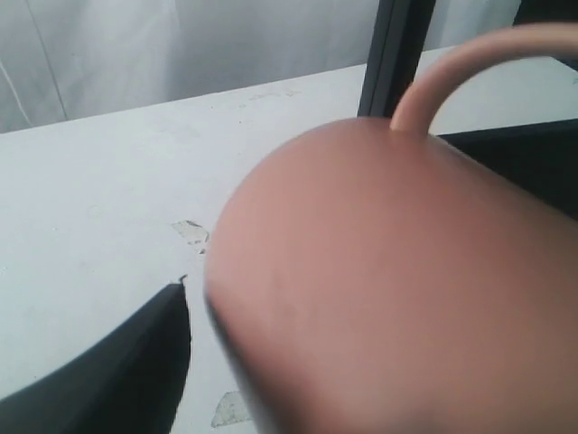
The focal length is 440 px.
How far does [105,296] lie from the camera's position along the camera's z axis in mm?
368

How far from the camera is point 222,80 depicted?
0.685 meters

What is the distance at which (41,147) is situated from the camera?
508 millimetres

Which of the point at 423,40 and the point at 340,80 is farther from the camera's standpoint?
the point at 340,80

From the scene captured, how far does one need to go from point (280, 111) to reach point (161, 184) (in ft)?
0.658

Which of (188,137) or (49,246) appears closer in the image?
(49,246)

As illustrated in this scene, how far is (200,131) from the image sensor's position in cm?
55.0

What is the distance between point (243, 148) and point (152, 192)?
12.2cm

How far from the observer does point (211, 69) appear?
665 millimetres

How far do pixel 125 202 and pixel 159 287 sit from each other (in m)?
0.116

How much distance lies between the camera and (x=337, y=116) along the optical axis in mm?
588

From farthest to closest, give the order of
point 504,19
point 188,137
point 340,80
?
point 504,19, point 340,80, point 188,137

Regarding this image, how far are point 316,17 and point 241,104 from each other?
203 mm

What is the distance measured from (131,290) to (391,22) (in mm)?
307

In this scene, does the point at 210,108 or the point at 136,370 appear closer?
the point at 136,370

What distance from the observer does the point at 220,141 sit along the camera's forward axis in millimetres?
538

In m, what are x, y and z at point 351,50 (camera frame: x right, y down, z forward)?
(0.109, -0.249, 0.756)

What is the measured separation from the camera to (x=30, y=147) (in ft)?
1.663

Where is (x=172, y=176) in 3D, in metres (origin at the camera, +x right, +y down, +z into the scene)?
(-0.125, -0.022, 0.484)

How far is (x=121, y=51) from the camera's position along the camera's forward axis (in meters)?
0.596

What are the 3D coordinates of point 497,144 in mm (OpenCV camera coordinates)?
(115, -29, 246)

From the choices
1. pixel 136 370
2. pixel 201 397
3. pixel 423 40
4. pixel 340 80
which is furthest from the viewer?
pixel 340 80

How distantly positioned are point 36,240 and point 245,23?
0.407 metres
